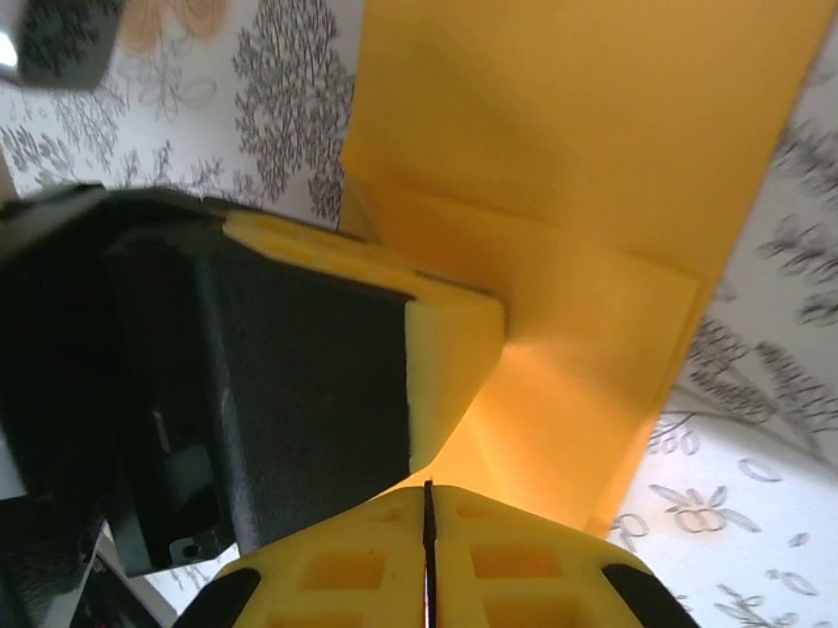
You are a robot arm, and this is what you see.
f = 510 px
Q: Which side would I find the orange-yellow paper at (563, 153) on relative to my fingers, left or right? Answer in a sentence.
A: To reach the orange-yellow paper at (563, 153), the hand has to go right.
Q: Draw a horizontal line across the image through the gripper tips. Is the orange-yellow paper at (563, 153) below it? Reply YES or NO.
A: NO.
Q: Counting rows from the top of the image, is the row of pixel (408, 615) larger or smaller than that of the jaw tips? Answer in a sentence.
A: The row number is larger for pixel (408, 615).
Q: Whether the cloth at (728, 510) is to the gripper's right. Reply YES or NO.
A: YES.
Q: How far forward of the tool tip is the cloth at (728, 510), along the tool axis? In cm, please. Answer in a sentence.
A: Moving straight along its axis, the tool tip reaches the level of the cloth at (728, 510) after 0.6 cm.
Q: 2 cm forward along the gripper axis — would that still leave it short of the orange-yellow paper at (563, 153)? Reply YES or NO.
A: YES.
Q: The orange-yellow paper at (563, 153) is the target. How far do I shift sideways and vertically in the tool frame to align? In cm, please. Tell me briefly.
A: Go 2.8 cm right and 5.7 cm up.
